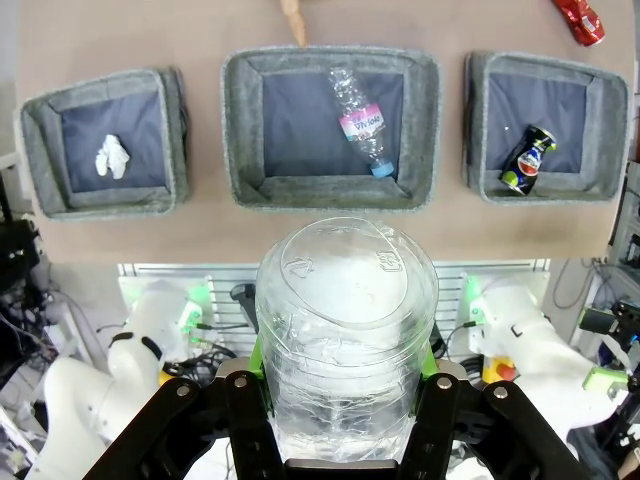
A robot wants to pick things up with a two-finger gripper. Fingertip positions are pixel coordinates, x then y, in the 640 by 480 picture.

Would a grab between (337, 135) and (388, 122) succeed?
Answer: Yes

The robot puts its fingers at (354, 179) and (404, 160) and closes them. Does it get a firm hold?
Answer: No

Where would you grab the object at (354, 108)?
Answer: [[334, 129], [386, 114]]

